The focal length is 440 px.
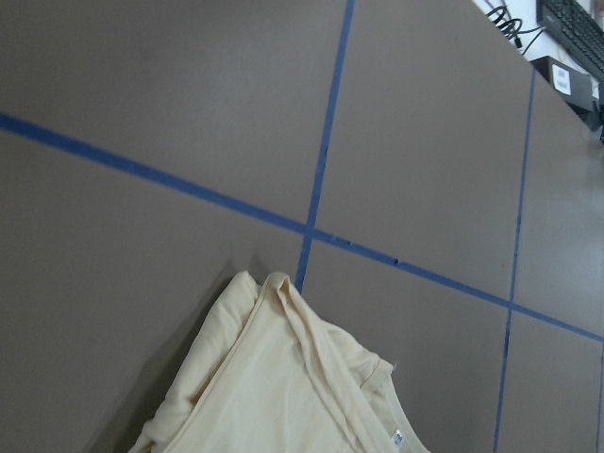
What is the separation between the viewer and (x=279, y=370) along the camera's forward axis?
373 mm

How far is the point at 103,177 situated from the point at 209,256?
95 millimetres

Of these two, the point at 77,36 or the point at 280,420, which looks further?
the point at 280,420

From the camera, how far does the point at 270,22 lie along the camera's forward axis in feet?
1.281

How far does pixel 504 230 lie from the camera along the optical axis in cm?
63.9

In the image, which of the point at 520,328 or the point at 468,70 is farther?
the point at 520,328

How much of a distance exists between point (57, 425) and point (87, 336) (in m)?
0.056

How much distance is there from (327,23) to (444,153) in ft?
0.726

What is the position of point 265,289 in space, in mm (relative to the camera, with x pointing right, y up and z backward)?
(-30, -50, -363)

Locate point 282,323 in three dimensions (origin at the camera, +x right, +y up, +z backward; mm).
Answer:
(-17, -80, -371)

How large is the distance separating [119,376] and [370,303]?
247 millimetres

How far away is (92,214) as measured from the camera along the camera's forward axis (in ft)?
0.948

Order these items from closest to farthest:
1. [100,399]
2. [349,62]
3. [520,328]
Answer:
[100,399]
[349,62]
[520,328]

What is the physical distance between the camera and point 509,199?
0.651 m

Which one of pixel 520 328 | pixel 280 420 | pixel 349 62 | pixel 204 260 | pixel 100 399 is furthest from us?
pixel 520 328

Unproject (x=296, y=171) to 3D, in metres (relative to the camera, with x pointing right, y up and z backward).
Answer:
(-0.005, 0.052, -0.396)

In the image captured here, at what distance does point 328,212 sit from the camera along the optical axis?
0.419m

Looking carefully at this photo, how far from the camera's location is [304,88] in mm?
410

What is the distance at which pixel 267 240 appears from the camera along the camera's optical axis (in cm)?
37.2

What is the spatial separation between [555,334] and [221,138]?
67.0 cm

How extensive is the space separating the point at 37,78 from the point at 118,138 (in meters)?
0.058

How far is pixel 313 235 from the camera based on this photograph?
40.5 cm

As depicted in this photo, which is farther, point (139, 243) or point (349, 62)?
point (349, 62)
